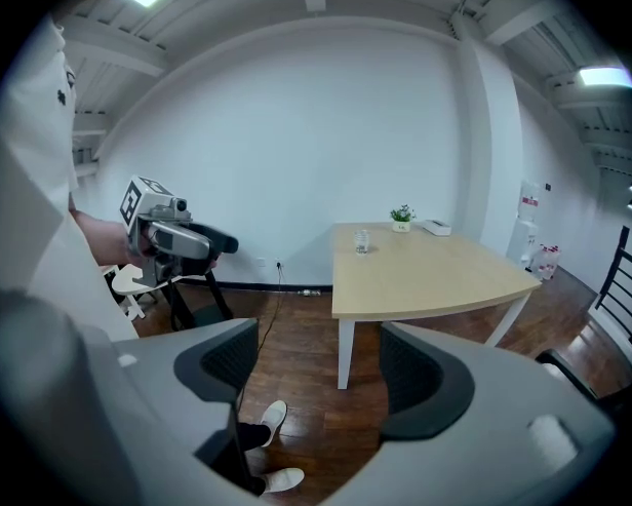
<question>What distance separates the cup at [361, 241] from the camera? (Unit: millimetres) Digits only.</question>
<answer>691</answer>
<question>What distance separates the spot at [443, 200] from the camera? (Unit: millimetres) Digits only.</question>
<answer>1088</answer>
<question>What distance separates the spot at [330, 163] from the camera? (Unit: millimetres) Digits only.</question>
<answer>1098</answer>
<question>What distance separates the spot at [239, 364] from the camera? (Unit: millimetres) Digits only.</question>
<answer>64</answer>
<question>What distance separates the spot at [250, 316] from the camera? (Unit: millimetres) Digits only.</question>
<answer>1352</answer>
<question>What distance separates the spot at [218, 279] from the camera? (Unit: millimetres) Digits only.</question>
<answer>1726</answer>
